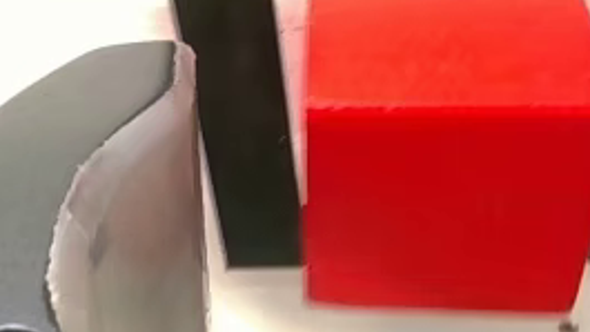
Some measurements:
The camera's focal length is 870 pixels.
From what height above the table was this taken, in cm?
around 13.1 centimetres
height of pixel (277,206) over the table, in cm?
around 0.0 centimetres
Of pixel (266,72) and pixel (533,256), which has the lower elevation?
pixel (266,72)
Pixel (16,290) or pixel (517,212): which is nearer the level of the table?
pixel (517,212)
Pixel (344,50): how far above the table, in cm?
around 2.6 centimetres
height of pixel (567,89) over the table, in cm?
around 3.7 centimetres
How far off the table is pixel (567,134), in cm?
around 4.2 centimetres
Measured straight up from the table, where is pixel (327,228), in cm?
around 4.2 centimetres
